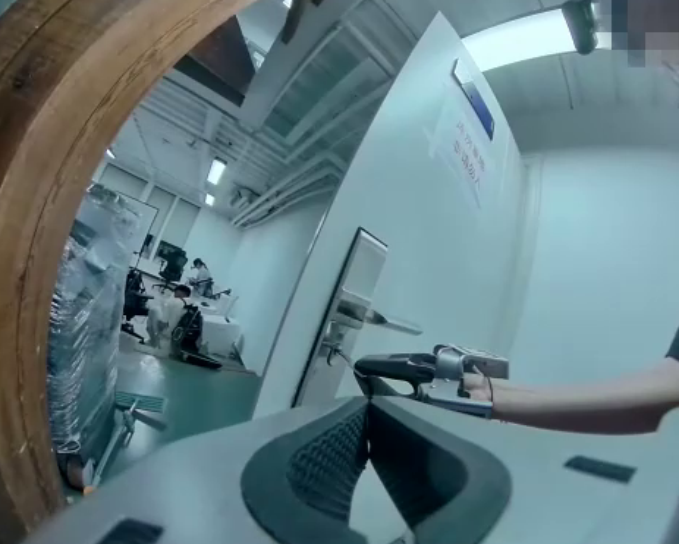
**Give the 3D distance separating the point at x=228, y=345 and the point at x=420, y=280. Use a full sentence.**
The distance from the point at x=228, y=345 to the point at x=420, y=280 is 10.4 feet.

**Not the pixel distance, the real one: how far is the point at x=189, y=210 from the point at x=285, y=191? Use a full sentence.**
The real-world distance between the point at x=189, y=210 and the point at x=285, y=191 is approximately 8.1 feet.

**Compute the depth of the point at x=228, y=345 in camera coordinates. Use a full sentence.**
The range from the camera to the point at x=228, y=345 is 9.5 feet.

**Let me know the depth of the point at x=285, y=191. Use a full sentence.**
The camera's distance to the point at x=285, y=191 comes out to 10.4 feet.

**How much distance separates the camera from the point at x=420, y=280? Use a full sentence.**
The z-distance from the camera to the point at x=420, y=280 is 1.5 feet.

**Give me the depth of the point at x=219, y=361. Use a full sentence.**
Measured from the camera, the point at x=219, y=361 is 7.5 feet away.

